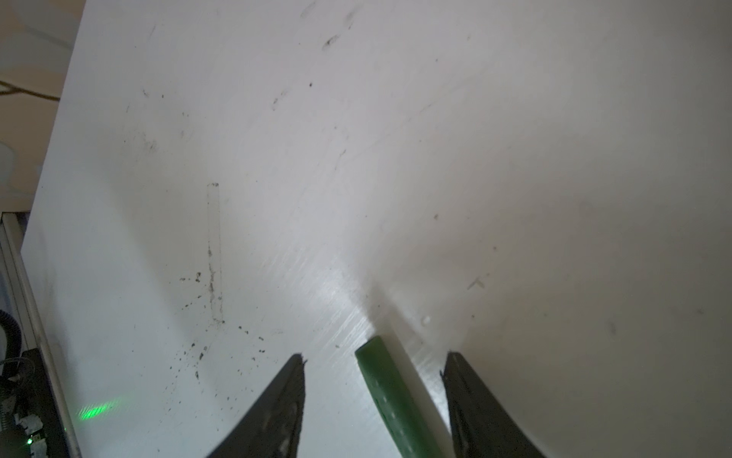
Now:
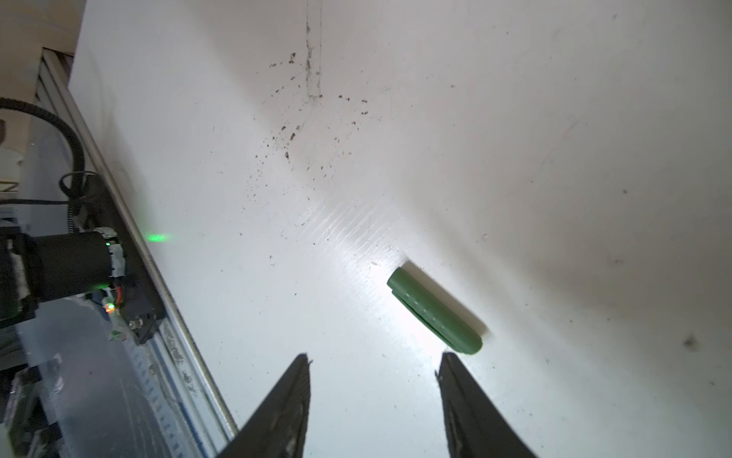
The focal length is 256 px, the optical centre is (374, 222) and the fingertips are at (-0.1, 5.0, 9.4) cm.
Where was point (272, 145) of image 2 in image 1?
[184, 360]
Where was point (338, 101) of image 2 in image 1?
[239, 332]
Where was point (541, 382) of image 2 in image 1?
out of view
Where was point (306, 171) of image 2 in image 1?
[214, 398]
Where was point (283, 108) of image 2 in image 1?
[192, 324]
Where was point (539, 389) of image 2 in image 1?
out of view
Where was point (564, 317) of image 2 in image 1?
out of view
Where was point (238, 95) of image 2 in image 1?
[154, 300]
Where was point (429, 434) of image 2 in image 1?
out of view
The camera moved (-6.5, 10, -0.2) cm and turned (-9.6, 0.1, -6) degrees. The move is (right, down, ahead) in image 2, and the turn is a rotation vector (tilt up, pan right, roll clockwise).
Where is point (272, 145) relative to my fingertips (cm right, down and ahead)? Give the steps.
Same point in image 1: (184, 360)
Lens distortion: small, but non-square pixels can throw off triangulation
Depth by eye ≈ 19.4 cm
Right of the camera ≈ -7.8 cm
Down from the camera ≈ -5.5 cm
Offset = (right, down, depth) - fingertips = (-7.8, -5.5, 19.4) - (-0.1, 5.0, 9.4) = (-7.7, -10.5, 10.0) cm
Would closing now pinch that exact spot? no
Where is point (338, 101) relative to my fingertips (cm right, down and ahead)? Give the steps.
Same point in image 1: (239, 332)
Lens distortion: small, but non-square pixels can throw off triangulation
Depth by eye ≈ 16.6 cm
Right of the camera ≈ -2.4 cm
Down from the camera ≈ -7.3 cm
Offset = (right, down, depth) - fingertips = (-2.4, -7.3, 16.6) - (-0.1, 5.0, 9.4) = (-2.3, -12.3, 7.2) cm
Would closing now pinch that exact spot? no
